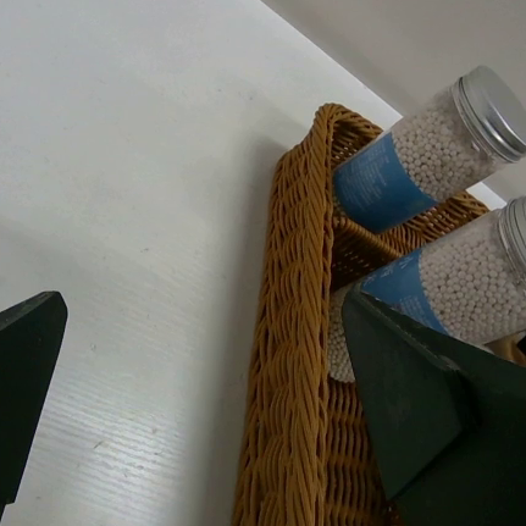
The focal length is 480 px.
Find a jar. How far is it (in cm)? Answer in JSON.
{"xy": [474, 129], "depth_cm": 25.6}
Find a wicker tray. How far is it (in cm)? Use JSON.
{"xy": [308, 471], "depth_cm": 19.7}
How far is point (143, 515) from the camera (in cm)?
21.2
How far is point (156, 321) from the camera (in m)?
0.262
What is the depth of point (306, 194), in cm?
30.7
